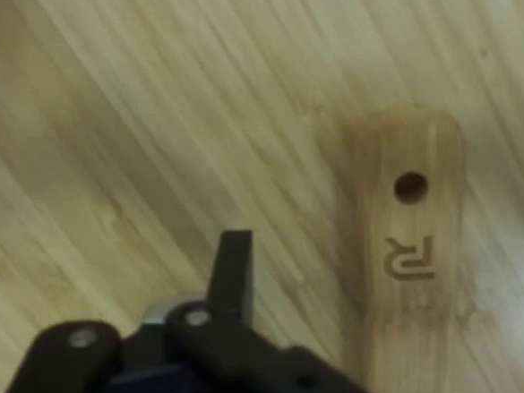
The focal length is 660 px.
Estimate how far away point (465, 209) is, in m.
0.166
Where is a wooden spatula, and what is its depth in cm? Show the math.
Position in the image: (408, 140)
Edge pixels: (363, 256), (457, 256)
Span in the image = 457 - 363 = 94 px
True span ~ 2.3 cm
Distance = focal length * true span / span in the image = 660 * 2.3 / 94 = 16.1 cm
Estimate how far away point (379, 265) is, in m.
0.159
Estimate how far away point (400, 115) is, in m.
0.153
